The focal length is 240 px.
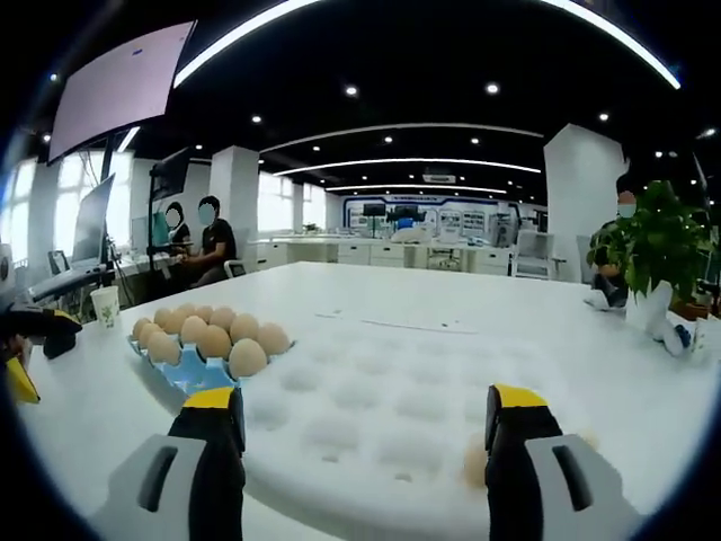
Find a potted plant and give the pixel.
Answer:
(653, 254)

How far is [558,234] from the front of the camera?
2.570m

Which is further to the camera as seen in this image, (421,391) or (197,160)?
(197,160)

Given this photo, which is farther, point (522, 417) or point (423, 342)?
point (423, 342)

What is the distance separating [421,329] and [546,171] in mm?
4114

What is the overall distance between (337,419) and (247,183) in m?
4.781

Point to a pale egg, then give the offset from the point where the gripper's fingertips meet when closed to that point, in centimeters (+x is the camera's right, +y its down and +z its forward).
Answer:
(475, 462), offset (5.5, 5.4, -2.9)

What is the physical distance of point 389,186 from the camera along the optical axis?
573.8 centimetres

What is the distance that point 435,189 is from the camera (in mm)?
5653

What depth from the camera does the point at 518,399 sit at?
0.077 metres

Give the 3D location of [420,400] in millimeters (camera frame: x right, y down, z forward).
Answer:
(45, 96, 167)

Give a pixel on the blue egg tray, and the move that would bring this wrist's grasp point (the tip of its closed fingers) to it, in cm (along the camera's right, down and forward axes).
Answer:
(195, 366), offset (-18.5, 3.4, 5.9)

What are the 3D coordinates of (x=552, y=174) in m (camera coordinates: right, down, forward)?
(2.889, -1.622, 2.521)

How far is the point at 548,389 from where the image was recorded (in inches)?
6.05

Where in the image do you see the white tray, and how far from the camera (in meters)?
[372, 395], 0.176 meters

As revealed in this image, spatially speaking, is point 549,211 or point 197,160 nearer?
point 549,211

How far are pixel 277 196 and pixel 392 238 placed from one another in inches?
161.36

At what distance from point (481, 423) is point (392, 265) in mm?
2535

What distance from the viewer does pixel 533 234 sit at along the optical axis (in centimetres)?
221.2

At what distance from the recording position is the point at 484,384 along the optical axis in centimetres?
17.9

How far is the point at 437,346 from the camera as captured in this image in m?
0.260
